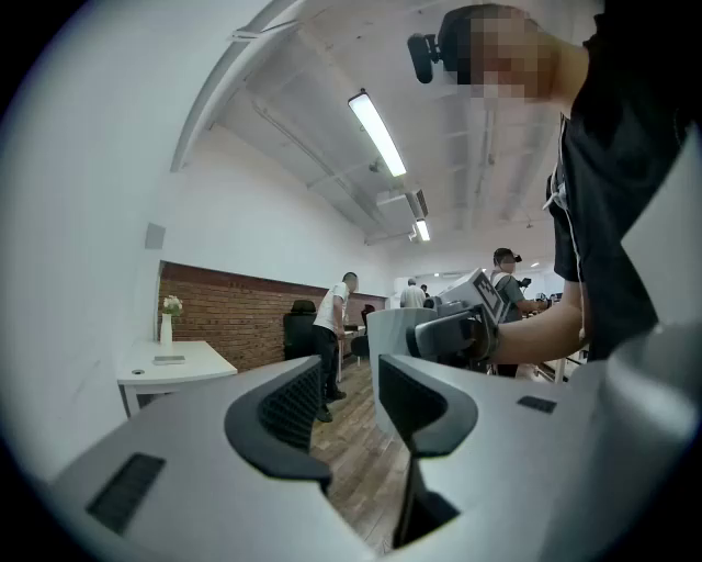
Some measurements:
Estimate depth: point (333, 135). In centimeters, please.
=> Close to 172cm.
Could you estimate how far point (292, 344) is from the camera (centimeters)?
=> About 200cm from the camera.
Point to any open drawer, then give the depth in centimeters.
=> No open drawer in view, so I can't say.
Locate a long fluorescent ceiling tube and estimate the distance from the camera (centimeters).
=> (377, 134), 135cm
